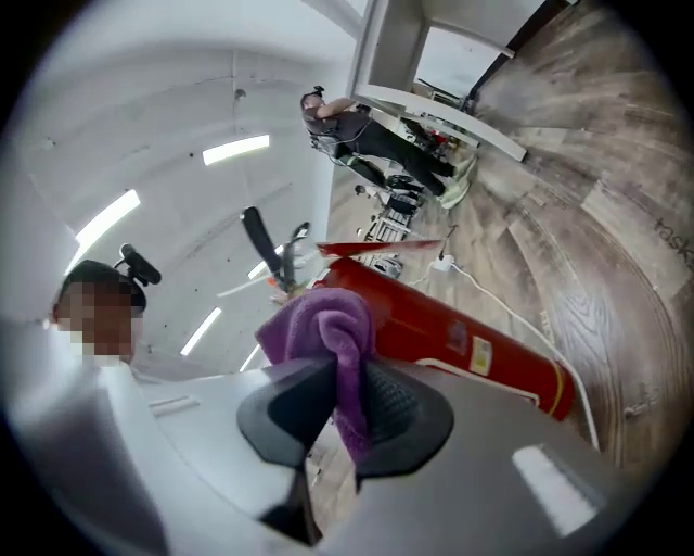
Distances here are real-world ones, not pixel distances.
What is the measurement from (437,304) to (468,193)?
1.172 metres

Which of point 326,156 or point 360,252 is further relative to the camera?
point 326,156

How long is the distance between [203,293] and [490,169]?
4989 mm

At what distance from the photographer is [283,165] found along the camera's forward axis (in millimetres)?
3398

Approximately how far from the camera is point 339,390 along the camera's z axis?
95mm

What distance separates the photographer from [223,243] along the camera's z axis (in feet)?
10.332

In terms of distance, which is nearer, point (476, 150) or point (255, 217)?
point (255, 217)

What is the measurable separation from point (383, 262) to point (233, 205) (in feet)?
10.364

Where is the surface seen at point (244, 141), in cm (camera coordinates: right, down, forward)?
(-155.9, -193.2, 176.0)

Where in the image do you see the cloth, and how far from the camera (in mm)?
(324,326), 101 mm

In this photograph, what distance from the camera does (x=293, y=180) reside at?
3927mm

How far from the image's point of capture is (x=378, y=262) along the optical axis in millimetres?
2638

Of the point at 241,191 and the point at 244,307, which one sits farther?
the point at 244,307

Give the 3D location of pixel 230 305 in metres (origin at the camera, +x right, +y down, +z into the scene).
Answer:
(-3.525, 0.935, 4.125)

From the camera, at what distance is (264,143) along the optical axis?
2095 millimetres

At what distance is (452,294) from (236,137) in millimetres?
3574

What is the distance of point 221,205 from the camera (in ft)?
8.326

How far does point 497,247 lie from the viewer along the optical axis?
46.1cm

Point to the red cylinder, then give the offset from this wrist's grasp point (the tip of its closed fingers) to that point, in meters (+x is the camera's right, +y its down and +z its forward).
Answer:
(454, 326), offset (0.105, -0.003, 0.030)
